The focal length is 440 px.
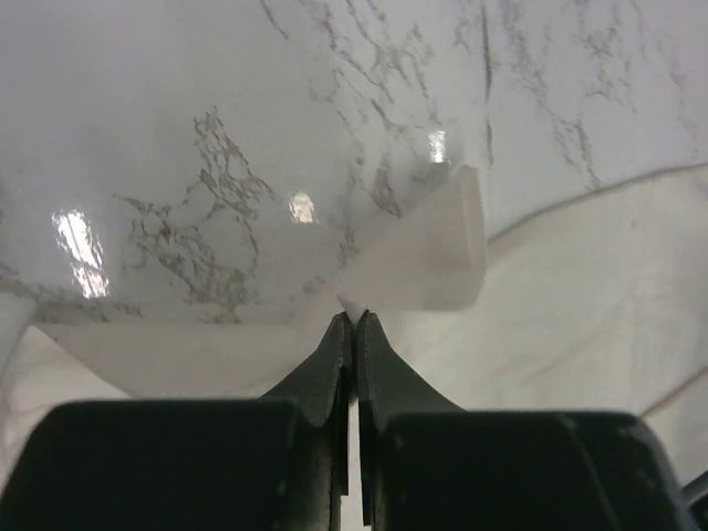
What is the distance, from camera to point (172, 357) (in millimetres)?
211

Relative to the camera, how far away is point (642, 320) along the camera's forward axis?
1.214 feet

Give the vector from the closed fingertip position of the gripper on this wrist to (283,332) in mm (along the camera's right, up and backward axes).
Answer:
(-39, -16, -84)

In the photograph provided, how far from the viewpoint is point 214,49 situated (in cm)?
18.2

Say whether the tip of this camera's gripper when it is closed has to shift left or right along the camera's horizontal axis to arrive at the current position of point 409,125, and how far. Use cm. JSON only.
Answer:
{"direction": "right", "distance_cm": 2.8}

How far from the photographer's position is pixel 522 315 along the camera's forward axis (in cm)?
30.5

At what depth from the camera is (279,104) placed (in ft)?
0.652

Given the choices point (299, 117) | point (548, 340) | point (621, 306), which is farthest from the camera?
point (621, 306)

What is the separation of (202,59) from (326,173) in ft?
0.241

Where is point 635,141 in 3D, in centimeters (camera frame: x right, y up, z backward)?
(19.6, 9.0, -30.5)

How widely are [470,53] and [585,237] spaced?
0.159 meters

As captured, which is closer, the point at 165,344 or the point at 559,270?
the point at 165,344

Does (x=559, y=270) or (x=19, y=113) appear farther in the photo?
(x=559, y=270)

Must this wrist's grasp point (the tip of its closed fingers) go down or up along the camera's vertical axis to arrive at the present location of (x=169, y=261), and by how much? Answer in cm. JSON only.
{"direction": "up", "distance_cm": 2.1}

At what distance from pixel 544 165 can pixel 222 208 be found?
0.200 m

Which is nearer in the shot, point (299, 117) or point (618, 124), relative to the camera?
point (299, 117)

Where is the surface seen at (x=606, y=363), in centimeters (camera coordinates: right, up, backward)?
(20.9, -8.1, -36.5)

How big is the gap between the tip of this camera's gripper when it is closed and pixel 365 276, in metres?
0.099

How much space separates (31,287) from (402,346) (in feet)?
0.627

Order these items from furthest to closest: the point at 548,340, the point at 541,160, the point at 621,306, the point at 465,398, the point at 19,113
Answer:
the point at 621,306
the point at 548,340
the point at 465,398
the point at 541,160
the point at 19,113

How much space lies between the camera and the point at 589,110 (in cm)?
27.8

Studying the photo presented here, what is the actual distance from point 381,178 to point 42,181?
5.92 inches

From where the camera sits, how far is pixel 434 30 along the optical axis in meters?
0.220

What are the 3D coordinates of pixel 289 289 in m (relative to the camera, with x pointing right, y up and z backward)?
(-0.037, -0.011, -0.226)

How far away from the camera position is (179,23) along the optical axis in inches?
6.85

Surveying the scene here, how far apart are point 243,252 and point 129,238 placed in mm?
50

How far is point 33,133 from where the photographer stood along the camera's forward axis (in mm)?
164
